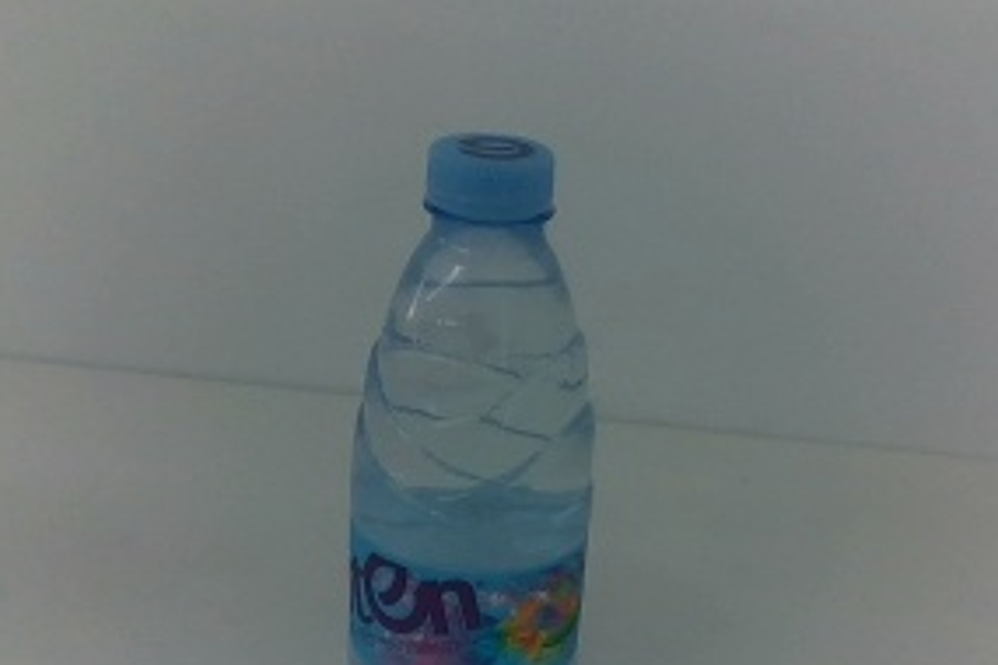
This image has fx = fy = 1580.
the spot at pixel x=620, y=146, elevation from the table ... 11.7 centimeters.
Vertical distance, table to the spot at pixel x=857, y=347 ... 4.6 centimeters.
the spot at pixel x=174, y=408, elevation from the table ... 0.0 centimeters.
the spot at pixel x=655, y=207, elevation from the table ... 9.4 centimeters.
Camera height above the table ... 26.9 centimeters.
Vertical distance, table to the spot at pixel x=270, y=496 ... 0.0 centimeters.
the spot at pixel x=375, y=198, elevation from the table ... 8.3 centimeters.
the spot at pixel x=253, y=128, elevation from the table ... 10.6 centimeters.
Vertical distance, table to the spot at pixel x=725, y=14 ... 17.2 centimeters.
